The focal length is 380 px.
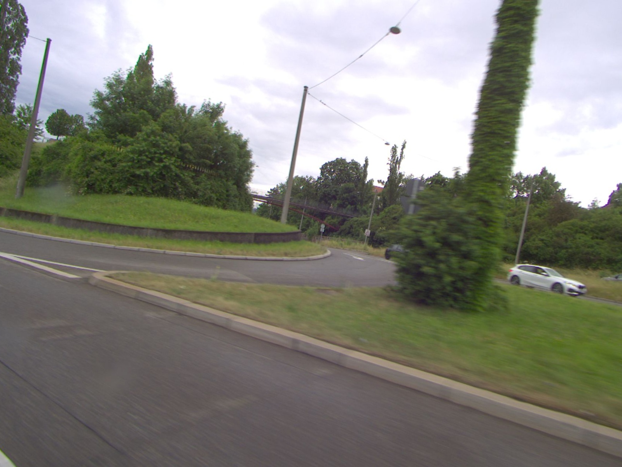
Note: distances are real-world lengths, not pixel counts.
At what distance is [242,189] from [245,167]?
184 centimetres

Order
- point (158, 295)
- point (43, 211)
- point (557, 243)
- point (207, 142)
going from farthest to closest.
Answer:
point (557, 243), point (207, 142), point (43, 211), point (158, 295)

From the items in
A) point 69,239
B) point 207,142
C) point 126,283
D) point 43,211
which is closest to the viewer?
point 126,283

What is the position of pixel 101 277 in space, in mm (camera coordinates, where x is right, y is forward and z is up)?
(-4419, 8433, -903)

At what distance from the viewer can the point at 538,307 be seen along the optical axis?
10.5 metres

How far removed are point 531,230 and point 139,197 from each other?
46.7m

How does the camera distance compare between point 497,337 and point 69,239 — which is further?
point 69,239

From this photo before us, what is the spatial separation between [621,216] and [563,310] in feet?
156

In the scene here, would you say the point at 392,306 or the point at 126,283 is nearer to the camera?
the point at 126,283

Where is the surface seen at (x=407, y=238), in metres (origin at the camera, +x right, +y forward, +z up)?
(2.56, 10.00, -0.14)

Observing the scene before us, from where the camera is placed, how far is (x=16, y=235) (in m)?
18.0

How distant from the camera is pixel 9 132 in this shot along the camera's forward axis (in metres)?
38.0

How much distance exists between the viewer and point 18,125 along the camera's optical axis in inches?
1679

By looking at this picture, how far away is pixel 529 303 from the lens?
11179 mm

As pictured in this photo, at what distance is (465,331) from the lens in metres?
6.93

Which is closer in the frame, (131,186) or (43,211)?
(43,211)

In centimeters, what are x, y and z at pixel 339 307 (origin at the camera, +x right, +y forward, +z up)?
(64, 845, -158)

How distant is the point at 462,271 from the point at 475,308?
0.95 m

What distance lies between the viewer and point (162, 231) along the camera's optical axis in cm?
1939

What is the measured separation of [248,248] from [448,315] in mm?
13348

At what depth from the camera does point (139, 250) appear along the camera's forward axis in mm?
16702

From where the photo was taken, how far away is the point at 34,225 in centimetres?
2052

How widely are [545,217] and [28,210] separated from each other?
193 feet
